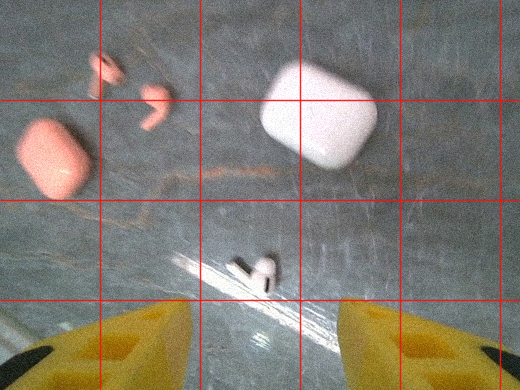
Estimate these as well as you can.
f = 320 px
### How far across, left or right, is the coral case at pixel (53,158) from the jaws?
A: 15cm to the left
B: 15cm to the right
A

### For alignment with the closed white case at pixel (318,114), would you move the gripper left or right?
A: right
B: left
A

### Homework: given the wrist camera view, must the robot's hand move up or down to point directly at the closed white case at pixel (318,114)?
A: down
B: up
B

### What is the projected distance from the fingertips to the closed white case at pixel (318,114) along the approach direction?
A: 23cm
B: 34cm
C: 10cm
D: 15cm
C

